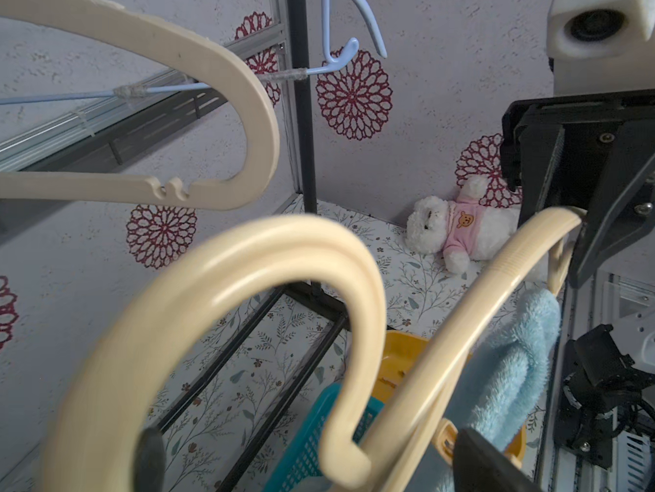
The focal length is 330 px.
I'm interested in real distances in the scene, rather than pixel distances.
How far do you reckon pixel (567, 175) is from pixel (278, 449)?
534 millimeters
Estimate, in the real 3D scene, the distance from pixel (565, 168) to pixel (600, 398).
475 millimeters
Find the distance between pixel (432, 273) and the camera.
766 millimeters
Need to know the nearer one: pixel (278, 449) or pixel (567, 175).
pixel (567, 175)
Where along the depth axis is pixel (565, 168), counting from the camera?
193 millimeters
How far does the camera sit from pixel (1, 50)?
388 millimeters
